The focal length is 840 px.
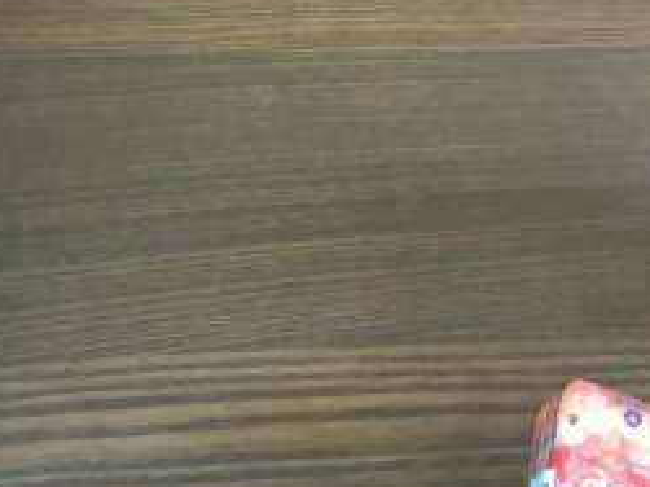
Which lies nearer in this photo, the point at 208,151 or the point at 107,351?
the point at 107,351

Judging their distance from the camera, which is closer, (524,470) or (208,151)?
(524,470)

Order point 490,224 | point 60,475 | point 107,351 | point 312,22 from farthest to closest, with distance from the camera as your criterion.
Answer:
point 312,22 > point 490,224 > point 107,351 > point 60,475

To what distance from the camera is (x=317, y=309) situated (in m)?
0.252

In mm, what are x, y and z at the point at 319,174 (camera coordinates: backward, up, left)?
(-281, 22, 2)

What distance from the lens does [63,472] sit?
0.704 feet

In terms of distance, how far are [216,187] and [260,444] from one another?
8.8 cm

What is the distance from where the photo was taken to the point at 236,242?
0.858 ft

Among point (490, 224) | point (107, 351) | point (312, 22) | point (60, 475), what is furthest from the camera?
point (312, 22)

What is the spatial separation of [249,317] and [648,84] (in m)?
0.184

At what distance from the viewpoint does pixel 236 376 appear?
0.236 m

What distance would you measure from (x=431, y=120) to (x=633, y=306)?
94mm

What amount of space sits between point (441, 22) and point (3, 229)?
0.588 feet

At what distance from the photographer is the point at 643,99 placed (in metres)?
0.321

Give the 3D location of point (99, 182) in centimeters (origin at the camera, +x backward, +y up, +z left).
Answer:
(-26.8, 1.9, 7.1)

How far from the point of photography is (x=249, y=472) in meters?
0.221

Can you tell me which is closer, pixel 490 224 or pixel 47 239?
pixel 47 239

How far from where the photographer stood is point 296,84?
0.302 metres

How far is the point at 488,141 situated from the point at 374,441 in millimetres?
121

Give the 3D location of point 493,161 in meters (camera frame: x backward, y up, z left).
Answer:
(-0.294, 0.027, -0.058)

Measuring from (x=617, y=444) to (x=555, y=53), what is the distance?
0.563 feet

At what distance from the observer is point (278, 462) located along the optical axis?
0.733 ft

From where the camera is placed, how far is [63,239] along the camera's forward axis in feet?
0.833
